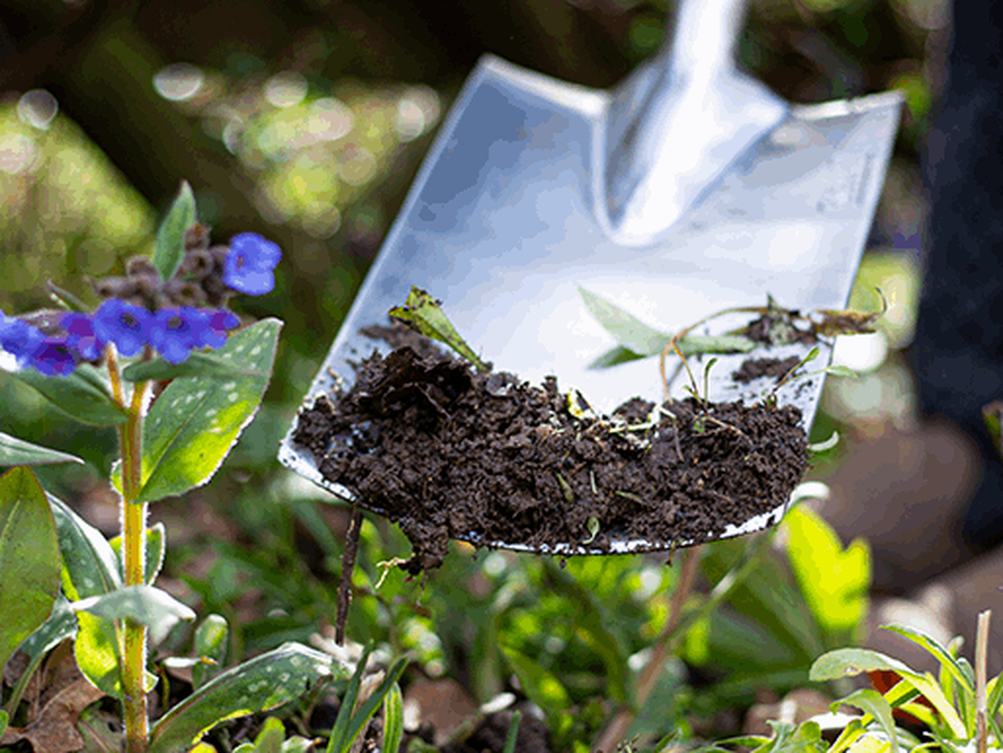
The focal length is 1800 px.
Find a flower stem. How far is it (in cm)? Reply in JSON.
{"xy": [131, 564], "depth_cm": 52.6}
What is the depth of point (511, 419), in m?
0.571
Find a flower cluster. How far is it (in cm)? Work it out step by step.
Location: (145, 308)
Edges: (4, 351), (278, 261)
Size in pixels = √((278 - 4)² + (351 - 261)²) = 288 px
Actual size ≈ 7.7 cm
Depth = focal length × actual size / size in pixels = 1800 × 7.7 / 288 = 48.1 cm
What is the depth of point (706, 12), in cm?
83.2
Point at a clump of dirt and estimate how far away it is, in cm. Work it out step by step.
Location: (544, 458)
Edges: (294, 439), (798, 482)
Size in pixels = √((798 - 294)² + (482 - 439)²) = 506 px
Actual size ≈ 16.0 cm
Depth = focal length × actual size / size in pixels = 1800 × 16.0 / 506 = 56.9 cm
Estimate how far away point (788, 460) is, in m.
0.577
